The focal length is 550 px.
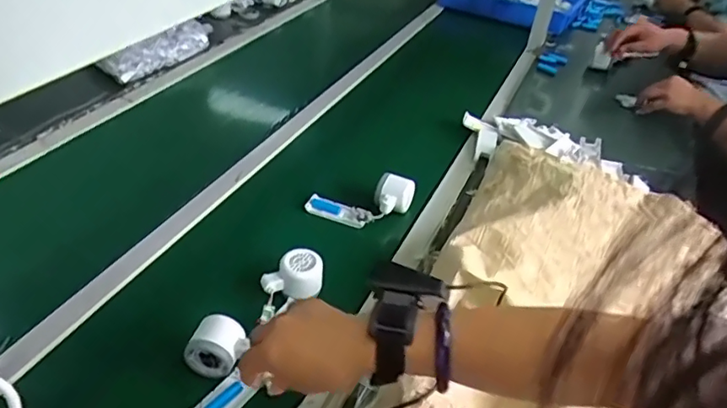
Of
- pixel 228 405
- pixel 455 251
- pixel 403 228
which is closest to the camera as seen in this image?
pixel 228 405

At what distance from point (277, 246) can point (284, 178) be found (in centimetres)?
13.8

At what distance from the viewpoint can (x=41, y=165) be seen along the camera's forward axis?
127.1 cm

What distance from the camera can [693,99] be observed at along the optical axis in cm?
122.8

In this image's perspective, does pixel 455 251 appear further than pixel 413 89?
No

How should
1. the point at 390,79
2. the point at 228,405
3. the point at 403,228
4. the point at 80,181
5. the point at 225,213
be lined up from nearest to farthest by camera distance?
the point at 228,405 → the point at 225,213 → the point at 403,228 → the point at 80,181 → the point at 390,79

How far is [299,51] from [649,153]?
980 mm

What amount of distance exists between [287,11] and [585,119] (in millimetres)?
887

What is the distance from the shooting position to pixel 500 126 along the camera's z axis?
113.8cm

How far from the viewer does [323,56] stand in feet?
5.631

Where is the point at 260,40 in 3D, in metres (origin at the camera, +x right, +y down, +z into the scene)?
(-0.279, -0.441, 1.491)

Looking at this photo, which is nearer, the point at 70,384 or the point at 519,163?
the point at 70,384

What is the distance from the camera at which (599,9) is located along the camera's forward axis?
1837 mm

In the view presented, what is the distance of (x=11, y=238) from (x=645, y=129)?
149.0cm

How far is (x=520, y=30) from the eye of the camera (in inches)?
65.24

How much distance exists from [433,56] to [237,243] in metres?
0.995

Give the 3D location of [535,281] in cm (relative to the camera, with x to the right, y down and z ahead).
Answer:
(22.6, 10.1, 72.5)

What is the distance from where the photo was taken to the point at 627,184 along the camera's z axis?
0.977 meters

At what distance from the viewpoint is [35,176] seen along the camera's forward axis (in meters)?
1.268

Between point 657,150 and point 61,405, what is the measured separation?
127.8 cm

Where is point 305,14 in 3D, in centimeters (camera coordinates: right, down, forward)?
(-16.9, -55.2, 161.1)

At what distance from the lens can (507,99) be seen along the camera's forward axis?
1.255 meters

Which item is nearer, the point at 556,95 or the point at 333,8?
the point at 556,95
